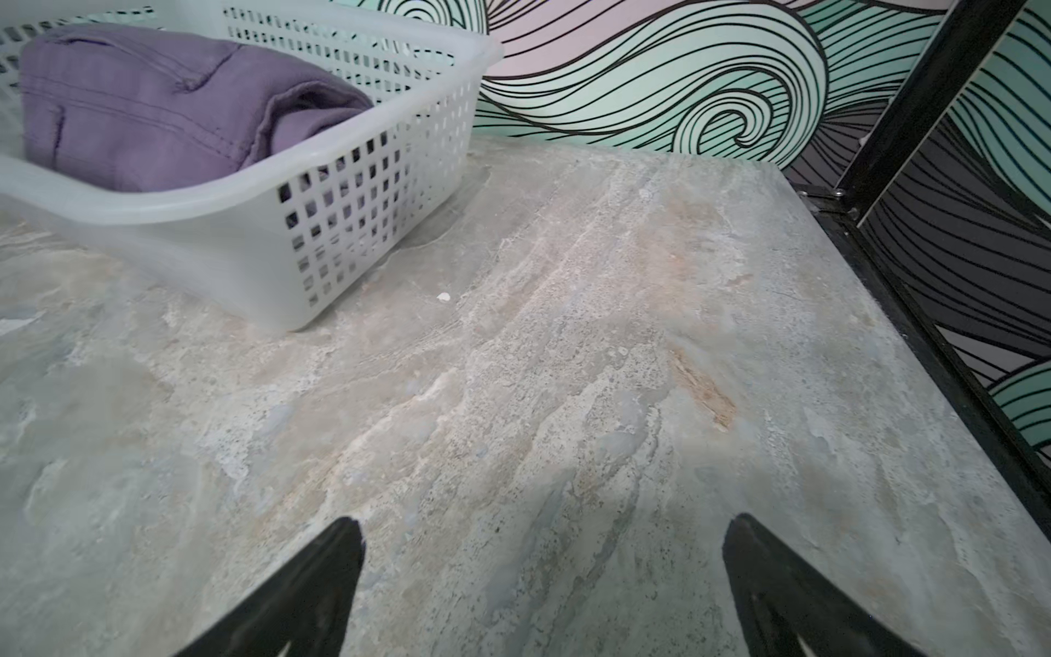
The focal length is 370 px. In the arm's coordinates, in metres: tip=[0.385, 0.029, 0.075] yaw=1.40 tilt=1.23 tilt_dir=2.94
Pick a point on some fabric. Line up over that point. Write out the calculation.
Fabric: at (155, 110)
Where the gripper would land: (517, 593)
Error right in the image ≈ -0.212 m
Error up in the image ≈ 0.190 m
Image right, in the arm's axes = (cos(yaw), sin(yaw)) = (cos(1.40), sin(1.40)) = (0.170, 0.985)
Image up, in the arm's axes = (-sin(yaw), cos(yaw)) = (-0.985, 0.170)
Move = error right × image right + error up × image up = -0.212 × (0.170, 0.985) + 0.190 × (-0.985, 0.170) = (-0.223, -0.177) m
Target = tip + move = (0.385, 0.029) + (-0.223, -0.177) = (0.162, -0.148) m
Length of the move = √((-0.223)² + (-0.177)²) = 0.285 m
Already lined up (within 0.02 m)? 0.285 ≥ 0.02, so no
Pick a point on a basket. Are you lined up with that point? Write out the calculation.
Basket: at (267, 238)
Where the gripper would land: (517, 593)
Error right in the image ≈ -0.120 m
Error up in the image ≈ 0.110 m
Image right, in the arm's axes = (cos(yaw), sin(yaw)) = (cos(1.40), sin(1.40)) = (0.170, 0.985)
Image up, in the arm's axes = (-sin(yaw), cos(yaw)) = (-0.985, 0.170)
Move = error right × image right + error up × image up = -0.120 × (0.170, 0.985) + 0.110 × (-0.985, 0.170) = (-0.129, -0.100) m
Target = tip + move = (0.385, 0.029) + (-0.129, -0.100) = (0.256, -0.071) m
Length of the move = √((-0.129)² + (-0.100)²) = 0.163 m
Lined up (within 0.02 m)? 0.163 ≥ 0.02, so no
